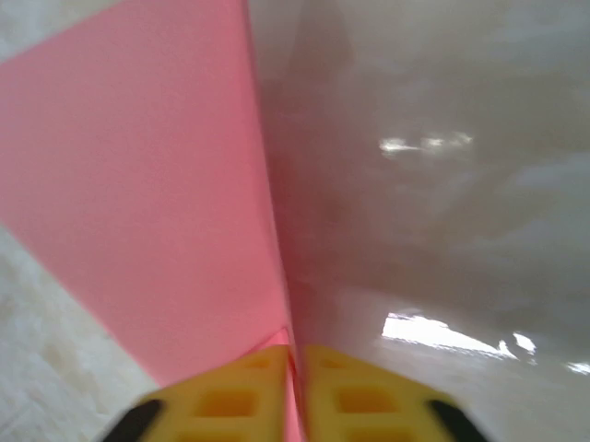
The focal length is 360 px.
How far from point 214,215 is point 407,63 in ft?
0.27

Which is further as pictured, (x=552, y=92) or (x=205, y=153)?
(x=205, y=153)

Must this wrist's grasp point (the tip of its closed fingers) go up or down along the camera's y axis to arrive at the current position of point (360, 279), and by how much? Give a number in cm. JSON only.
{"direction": "up", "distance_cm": 1.8}

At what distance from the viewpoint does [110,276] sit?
178 mm

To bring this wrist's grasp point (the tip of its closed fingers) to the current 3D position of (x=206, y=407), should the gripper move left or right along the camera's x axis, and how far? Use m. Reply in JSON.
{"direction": "left", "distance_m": 0.017}

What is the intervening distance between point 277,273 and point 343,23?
82 mm

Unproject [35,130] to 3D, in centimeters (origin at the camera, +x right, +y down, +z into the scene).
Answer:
(-12.8, -4.7, 17.7)

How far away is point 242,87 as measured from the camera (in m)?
0.12

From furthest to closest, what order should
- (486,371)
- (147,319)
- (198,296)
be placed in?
(147,319), (198,296), (486,371)

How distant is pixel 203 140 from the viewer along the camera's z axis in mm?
130

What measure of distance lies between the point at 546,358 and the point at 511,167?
51 millimetres

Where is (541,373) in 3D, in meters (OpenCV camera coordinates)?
(0.065, 0.039, 0.095)

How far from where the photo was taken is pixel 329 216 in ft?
0.37

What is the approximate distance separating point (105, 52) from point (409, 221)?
13.2cm

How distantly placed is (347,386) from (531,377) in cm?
6.1

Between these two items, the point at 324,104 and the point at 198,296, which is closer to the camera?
the point at 324,104

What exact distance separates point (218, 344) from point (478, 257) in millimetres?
111

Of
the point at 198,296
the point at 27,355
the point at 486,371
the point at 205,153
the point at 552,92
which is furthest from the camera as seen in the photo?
the point at 27,355

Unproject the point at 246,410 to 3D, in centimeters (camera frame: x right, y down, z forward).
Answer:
(-1.0, 3.6, 7.0)

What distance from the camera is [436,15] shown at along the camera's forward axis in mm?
87

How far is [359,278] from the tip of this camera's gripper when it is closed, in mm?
34

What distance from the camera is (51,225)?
19.3 centimetres

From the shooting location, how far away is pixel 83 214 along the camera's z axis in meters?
0.18

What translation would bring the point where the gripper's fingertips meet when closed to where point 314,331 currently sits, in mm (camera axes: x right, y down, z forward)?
(6, 2, 34)

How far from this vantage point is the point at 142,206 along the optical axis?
0.506 feet

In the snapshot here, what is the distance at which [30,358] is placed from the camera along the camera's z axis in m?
0.25

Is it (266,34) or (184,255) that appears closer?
(266,34)
